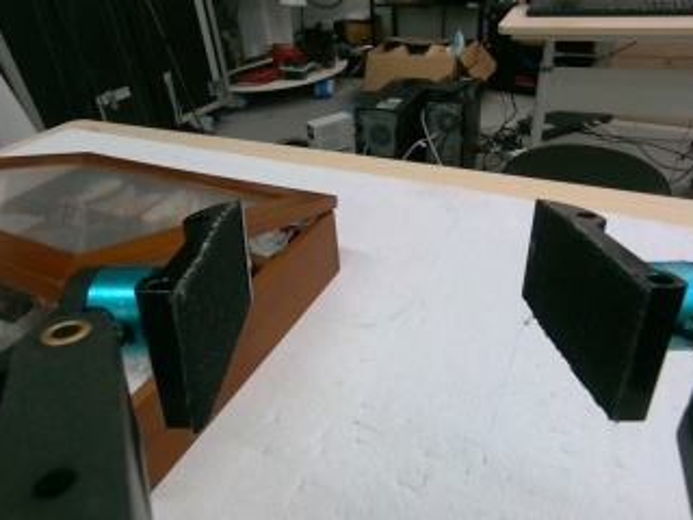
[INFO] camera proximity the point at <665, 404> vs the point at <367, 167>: the point at <665, 404>
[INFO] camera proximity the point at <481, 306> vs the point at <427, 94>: the point at <481, 306>
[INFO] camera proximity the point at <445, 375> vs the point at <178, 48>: the point at <445, 375>
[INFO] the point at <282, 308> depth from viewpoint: 28.7 cm
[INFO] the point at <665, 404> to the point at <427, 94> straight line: 164.0 cm
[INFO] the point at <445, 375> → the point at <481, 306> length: 6.4 cm
